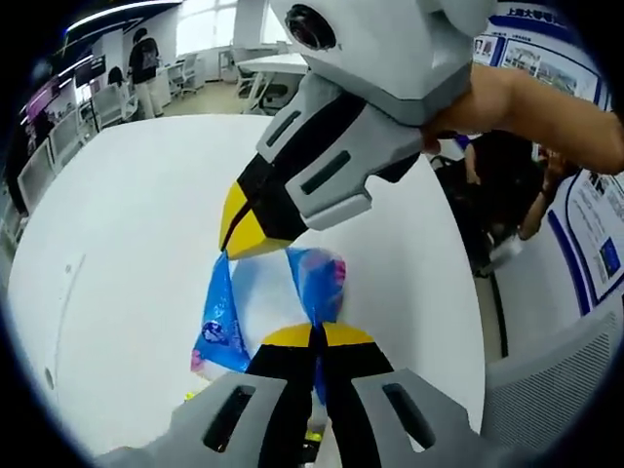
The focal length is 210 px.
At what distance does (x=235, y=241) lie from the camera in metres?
0.112

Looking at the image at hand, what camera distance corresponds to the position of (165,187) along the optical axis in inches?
9.60

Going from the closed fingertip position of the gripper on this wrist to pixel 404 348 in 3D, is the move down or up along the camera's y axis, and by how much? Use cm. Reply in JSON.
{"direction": "down", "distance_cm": 6.4}

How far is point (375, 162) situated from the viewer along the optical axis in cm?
7.5

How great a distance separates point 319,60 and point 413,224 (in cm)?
25.4

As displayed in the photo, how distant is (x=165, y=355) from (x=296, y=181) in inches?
7.54

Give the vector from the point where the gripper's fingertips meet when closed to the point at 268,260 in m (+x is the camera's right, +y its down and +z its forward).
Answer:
(-0.049, -0.021, 0.080)

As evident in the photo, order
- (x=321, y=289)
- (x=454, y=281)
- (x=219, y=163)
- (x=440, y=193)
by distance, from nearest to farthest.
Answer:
(x=321, y=289) < (x=454, y=281) < (x=219, y=163) < (x=440, y=193)

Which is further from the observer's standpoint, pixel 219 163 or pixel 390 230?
pixel 219 163

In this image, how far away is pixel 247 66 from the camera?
1305 millimetres

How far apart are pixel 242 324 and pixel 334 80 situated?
189mm

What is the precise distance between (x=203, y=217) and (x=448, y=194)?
2.285ft

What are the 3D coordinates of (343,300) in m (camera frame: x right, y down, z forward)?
(0.024, 0.067, 0.190)

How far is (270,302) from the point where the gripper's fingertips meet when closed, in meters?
0.070

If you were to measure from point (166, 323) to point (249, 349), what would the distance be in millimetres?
88

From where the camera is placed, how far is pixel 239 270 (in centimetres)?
19.1

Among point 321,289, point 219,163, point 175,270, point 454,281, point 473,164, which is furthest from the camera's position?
point 473,164

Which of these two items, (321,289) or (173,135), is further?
(173,135)

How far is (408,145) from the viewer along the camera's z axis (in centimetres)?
6.9

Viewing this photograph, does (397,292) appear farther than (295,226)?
Yes

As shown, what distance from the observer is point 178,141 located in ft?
1.063

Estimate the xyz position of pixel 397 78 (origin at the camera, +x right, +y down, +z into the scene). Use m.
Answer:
(0.025, -0.048, 0.048)

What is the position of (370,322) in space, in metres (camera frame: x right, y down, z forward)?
(0.049, 0.087, 0.180)

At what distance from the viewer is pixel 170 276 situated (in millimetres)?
171

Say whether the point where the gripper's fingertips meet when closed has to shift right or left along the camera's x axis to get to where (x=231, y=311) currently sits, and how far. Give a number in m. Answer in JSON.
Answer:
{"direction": "left", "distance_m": 0.051}

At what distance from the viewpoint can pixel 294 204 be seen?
9.6 centimetres

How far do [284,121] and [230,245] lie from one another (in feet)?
0.258
